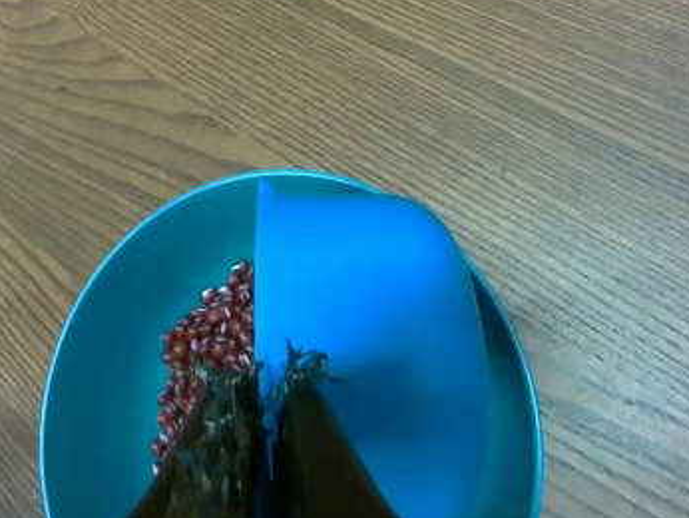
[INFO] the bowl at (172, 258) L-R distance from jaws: left by 4.4 centimetres
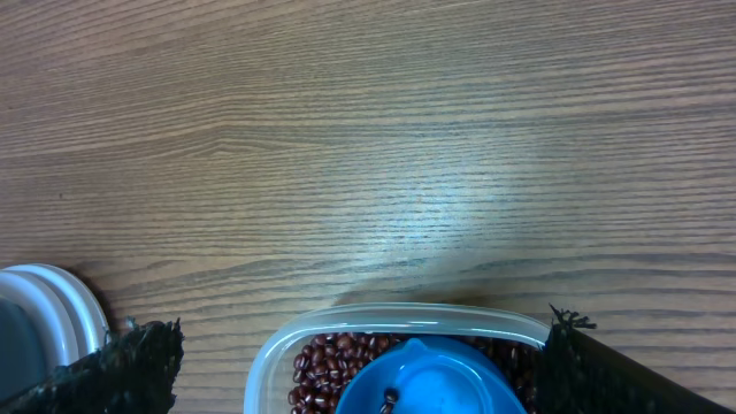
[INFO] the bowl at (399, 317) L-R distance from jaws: right by 1.5 centimetres
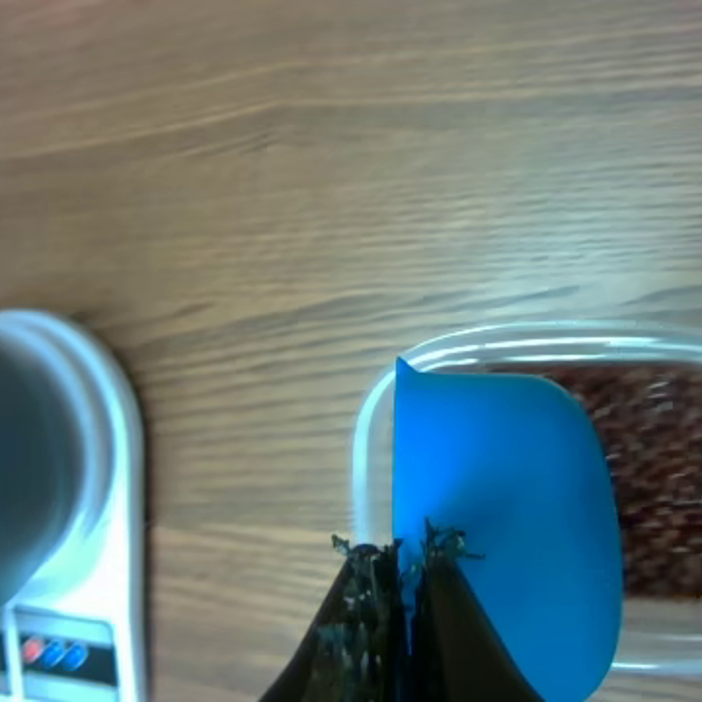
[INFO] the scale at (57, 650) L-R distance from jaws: left by 19.7 centimetres
